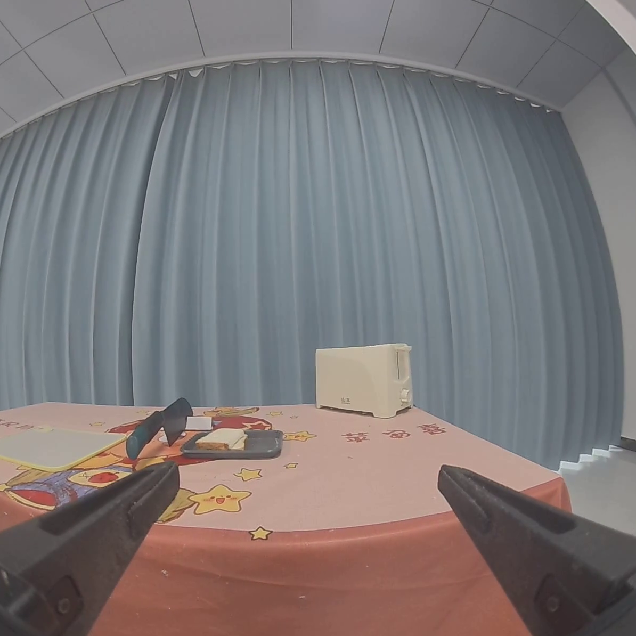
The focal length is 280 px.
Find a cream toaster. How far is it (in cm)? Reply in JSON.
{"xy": [355, 379], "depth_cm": 63.1}
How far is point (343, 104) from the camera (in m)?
1.382
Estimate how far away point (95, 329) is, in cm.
123.3
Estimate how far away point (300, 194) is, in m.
1.332
